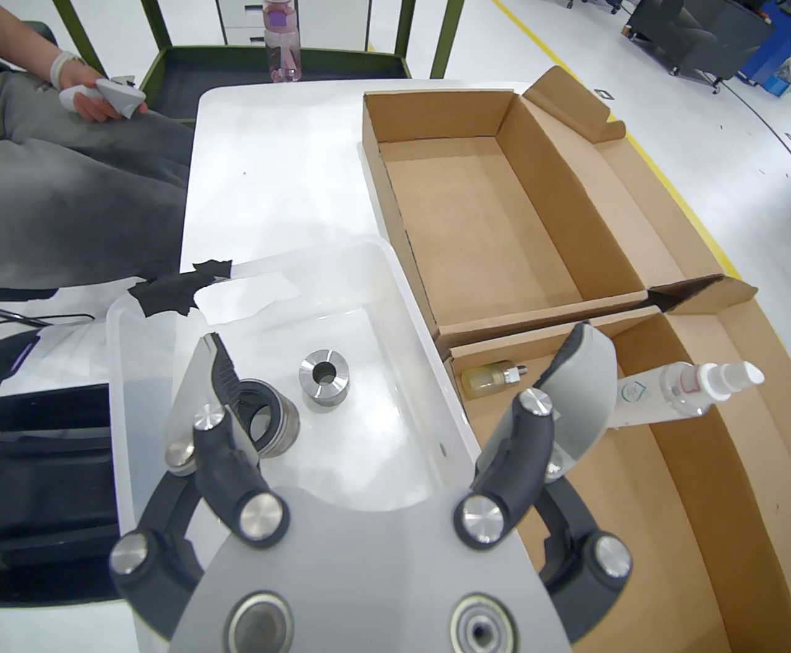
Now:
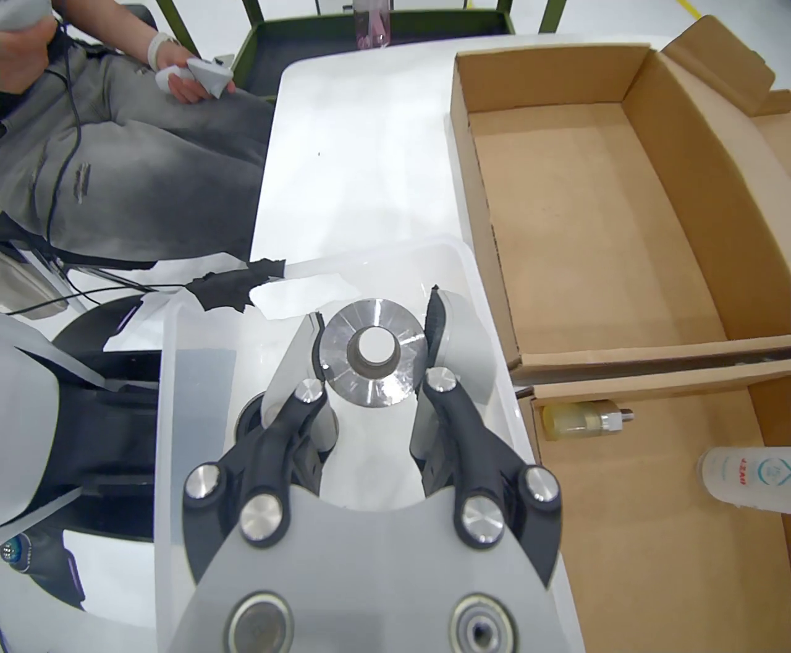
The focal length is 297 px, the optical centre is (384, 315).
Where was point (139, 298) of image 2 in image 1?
[35, 333]
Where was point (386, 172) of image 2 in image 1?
[310, 191]
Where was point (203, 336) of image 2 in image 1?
[143, 343]
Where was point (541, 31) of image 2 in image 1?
[432, 77]
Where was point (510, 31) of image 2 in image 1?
[407, 75]
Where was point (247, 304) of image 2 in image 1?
[192, 307]
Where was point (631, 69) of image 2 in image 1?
[501, 109]
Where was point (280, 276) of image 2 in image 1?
[227, 276]
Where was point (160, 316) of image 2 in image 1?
[63, 350]
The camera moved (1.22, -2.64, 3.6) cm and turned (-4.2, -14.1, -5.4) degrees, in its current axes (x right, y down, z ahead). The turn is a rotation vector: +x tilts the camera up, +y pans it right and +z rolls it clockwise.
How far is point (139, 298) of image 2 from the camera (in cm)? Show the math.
Same point in image 1: (35, 333)
Lens distortion: too large to triangulate
Depth ≈ 59.9 cm
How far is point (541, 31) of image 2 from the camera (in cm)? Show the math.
Same point in image 1: (432, 77)
Lens distortion: too large to triangulate
Depth ≈ 43.4 cm
